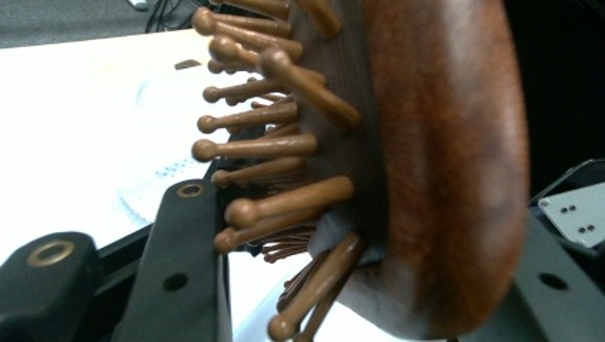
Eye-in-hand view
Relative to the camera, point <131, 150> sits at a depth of 12.9 in.
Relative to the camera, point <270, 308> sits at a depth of 11.9 in.
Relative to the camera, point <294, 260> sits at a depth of 13.6 in.
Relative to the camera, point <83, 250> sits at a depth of 2.6 in.
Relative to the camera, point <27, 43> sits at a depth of 41.5 in.
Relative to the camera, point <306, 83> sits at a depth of 2.6 in.
